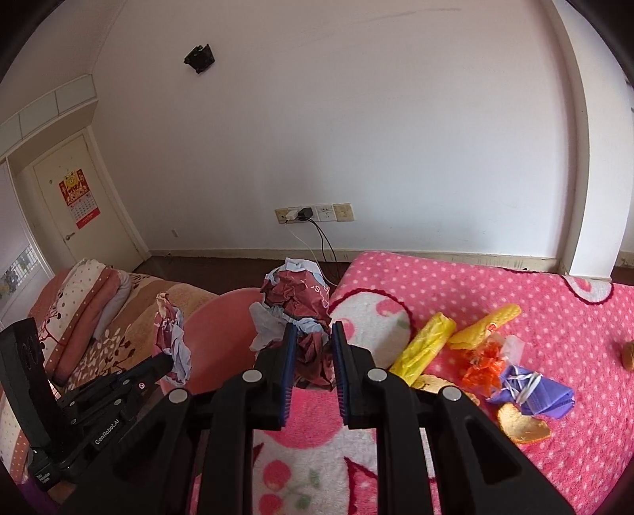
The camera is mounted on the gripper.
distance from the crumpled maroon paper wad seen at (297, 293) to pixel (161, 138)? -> Around 178.0 cm, point to point.
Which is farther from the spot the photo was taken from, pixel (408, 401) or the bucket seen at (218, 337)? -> The bucket seen at (218, 337) is deeper.
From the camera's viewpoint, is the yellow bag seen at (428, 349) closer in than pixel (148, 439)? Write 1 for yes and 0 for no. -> 0
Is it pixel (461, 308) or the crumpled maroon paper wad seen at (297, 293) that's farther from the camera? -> Pixel (461, 308) sits farther back.
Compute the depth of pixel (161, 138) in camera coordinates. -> 124.9 cm or so.
